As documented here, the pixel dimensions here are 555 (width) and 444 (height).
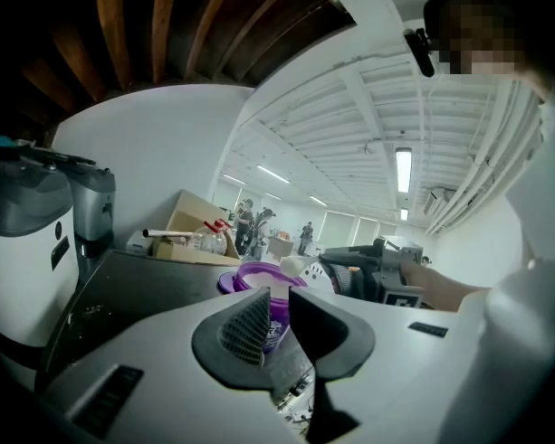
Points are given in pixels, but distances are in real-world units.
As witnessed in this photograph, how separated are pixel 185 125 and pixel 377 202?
4863 millimetres

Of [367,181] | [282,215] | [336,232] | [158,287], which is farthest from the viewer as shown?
[282,215]

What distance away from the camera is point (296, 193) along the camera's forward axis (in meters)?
4.341

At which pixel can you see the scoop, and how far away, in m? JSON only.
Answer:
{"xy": [296, 267], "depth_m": 0.231}

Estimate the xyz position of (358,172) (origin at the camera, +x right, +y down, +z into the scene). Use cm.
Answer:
(178.5, -109.6, 263.7)

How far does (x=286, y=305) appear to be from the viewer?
21.8 cm

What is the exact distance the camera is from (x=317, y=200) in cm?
403.8

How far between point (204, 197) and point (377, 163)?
9.227 ft

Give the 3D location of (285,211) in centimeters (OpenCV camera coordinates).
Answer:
(26.7, -35.9, 447.5)

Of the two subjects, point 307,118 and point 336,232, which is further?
point 336,232

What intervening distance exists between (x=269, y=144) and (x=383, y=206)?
3931 mm

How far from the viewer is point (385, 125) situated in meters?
1.204

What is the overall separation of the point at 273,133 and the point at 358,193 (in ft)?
9.949

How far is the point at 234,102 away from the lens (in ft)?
3.914

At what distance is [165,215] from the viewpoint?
113.4cm

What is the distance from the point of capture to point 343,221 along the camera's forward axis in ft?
12.303

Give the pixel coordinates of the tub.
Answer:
[260,285]

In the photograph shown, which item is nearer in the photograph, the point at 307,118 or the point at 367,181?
the point at 307,118

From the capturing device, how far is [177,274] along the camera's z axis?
1.324 ft
